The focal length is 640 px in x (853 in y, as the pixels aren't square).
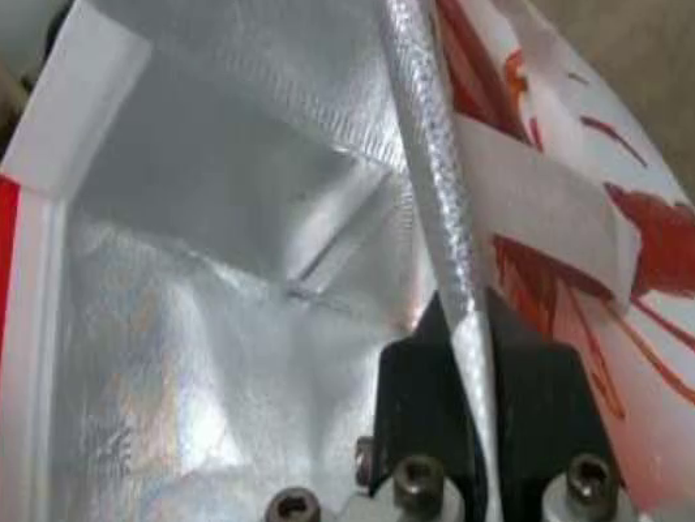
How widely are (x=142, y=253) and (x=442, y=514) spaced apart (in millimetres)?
238

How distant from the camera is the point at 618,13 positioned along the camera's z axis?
108.8 cm

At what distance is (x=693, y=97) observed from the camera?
2.955 feet

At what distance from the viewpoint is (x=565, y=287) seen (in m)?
0.16

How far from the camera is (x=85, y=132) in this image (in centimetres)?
28.8

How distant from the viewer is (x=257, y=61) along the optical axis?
0.861 ft

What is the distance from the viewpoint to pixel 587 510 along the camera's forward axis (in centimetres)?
8.5

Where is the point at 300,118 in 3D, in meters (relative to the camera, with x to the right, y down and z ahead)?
(-0.019, -0.045, 0.273)

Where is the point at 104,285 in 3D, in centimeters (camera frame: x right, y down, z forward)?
(-10.5, 0.9, 28.7)

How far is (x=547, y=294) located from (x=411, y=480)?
7.7 cm

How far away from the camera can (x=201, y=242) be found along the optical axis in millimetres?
306

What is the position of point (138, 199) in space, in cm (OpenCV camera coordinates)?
(-9.5, -2.1, 30.1)

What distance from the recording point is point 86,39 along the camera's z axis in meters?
0.27

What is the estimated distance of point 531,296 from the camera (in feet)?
0.50

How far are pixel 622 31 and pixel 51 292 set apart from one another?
102.4cm
